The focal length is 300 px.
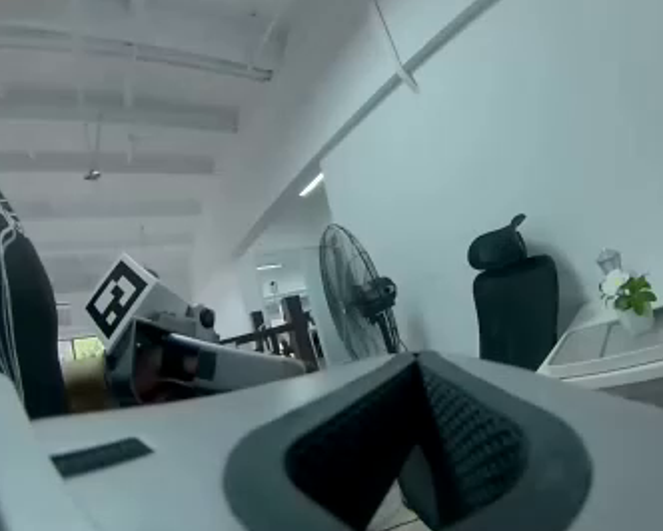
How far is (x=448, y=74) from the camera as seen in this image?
111.5 cm

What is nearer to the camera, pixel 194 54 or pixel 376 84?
pixel 376 84

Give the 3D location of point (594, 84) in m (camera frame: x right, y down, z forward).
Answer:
(0.866, -0.591, 0.633)

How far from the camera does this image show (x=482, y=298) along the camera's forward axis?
3.598ft

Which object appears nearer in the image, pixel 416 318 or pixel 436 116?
pixel 436 116

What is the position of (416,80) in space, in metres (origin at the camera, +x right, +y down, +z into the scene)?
(0.385, -0.916, 1.270)

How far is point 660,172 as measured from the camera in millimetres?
538

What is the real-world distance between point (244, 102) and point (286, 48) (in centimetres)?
93.9

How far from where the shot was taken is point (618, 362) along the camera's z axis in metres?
0.38

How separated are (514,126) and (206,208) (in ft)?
14.42

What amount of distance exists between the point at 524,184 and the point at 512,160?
0.11 metres

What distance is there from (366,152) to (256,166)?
1529 millimetres

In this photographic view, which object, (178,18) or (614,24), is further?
(178,18)

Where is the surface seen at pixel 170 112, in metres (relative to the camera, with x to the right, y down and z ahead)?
(-1.725, -1.440, 2.821)

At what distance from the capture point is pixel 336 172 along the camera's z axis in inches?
75.49

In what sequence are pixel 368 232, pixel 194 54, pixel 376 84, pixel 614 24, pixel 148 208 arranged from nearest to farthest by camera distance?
pixel 614 24 → pixel 376 84 → pixel 368 232 → pixel 194 54 → pixel 148 208

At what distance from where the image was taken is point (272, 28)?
1975 mm

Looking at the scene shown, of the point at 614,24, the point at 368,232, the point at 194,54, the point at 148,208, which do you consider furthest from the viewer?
the point at 148,208

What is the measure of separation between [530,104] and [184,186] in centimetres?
416.0

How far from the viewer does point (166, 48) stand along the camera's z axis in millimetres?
1870

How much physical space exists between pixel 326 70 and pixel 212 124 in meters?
1.80

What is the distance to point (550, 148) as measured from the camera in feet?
2.73

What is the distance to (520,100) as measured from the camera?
0.88 meters
